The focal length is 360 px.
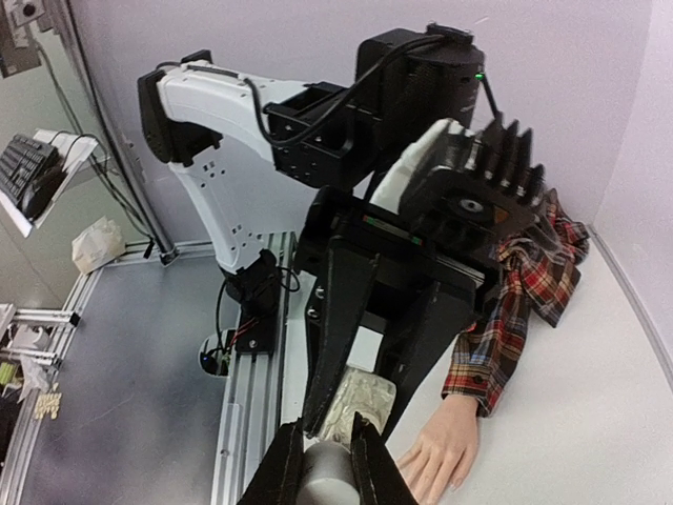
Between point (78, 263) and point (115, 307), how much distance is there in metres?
0.207

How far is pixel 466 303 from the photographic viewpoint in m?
0.148

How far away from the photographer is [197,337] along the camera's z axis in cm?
64.5

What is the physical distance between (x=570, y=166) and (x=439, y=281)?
28.03 inches

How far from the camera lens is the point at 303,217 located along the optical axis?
29.46 inches

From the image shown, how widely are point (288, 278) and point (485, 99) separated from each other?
1.648 ft

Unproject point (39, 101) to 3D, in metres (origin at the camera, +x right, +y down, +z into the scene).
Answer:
(-0.721, -0.377, 0.647)

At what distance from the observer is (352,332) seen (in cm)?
14.2

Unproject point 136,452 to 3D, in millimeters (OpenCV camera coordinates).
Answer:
(-321, 333, 482)

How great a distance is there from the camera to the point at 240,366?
1.923 ft

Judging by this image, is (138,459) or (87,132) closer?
(138,459)

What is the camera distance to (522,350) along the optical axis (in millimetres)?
537

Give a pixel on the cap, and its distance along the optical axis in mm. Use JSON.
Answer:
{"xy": [326, 473], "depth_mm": 71}

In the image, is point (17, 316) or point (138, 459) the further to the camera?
point (17, 316)

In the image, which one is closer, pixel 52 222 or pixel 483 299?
pixel 483 299

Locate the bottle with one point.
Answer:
(359, 405)

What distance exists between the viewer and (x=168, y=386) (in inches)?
22.56

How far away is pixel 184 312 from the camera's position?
69.2cm

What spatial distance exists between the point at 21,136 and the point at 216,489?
88.5 centimetres
